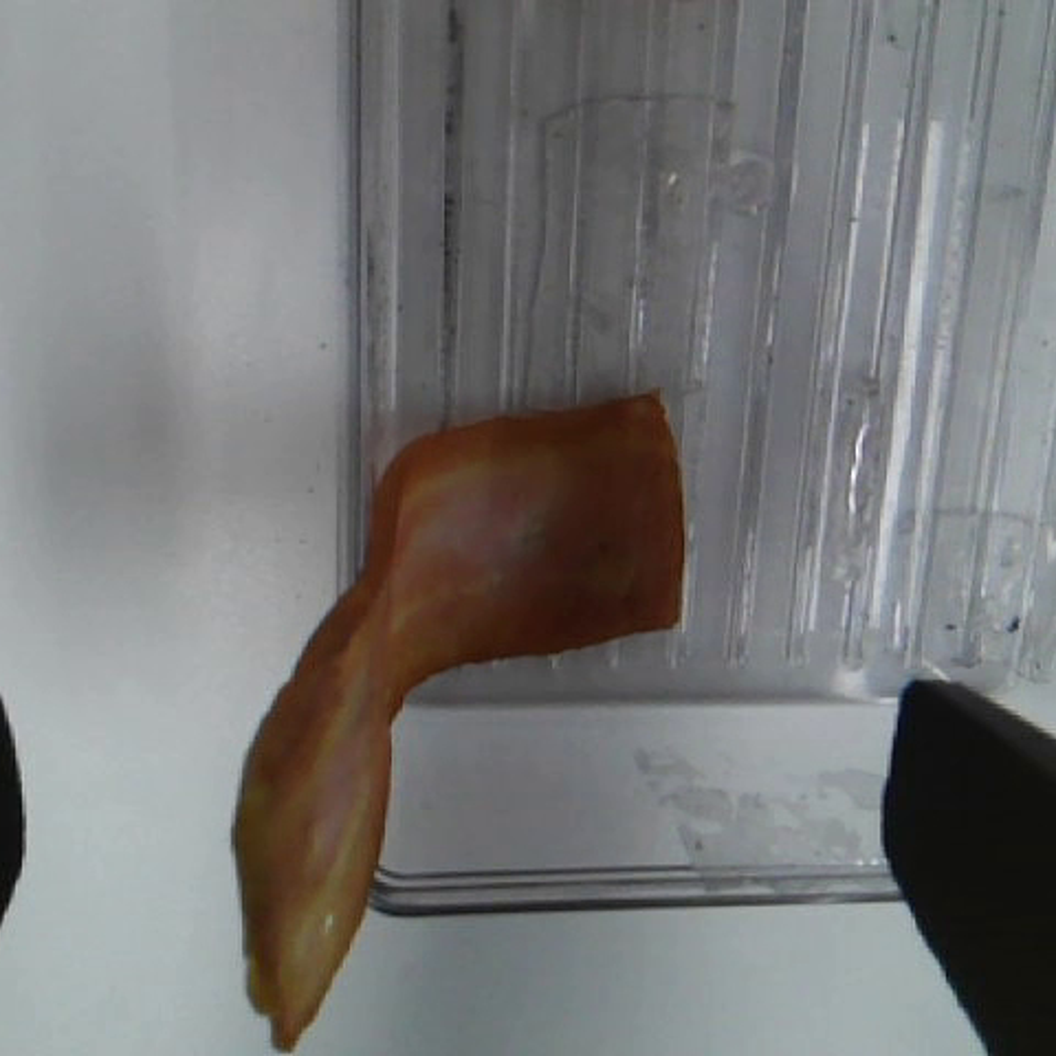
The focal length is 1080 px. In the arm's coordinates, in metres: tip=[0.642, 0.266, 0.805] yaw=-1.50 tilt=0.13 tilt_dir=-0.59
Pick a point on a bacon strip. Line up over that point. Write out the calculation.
Bacon strip: pixel (478, 573)
Going straight down, the gripper lands at: (416, 581)
Gap right in the image ≈ 0.011 m
Gap up in the image ≈ -0.001 m
Image right, in the arm's axes = (cos(yaw), sin(yaw)) = (cos(-1.50), sin(-1.50)) = (0.071, -0.997)
Image up, in the arm's axes = (-sin(yaw), cos(yaw)) = (0.997, 0.071)
Move = gap right * image right + gap up * image up = 0.011 * (0.071, -0.997) + (-0.001) * (0.997, 0.071) = (0.000, -0.011) m
New position = tip + move = (0.642, 0.266) + (0.000, -0.011) = (0.642, 0.255) m
Length of the move = sqrt(0.000^2 + (-0.011)^2) = 0.011 m
Lined up before moving (within 0.02 m)? 0.011 < 0.02, so yes
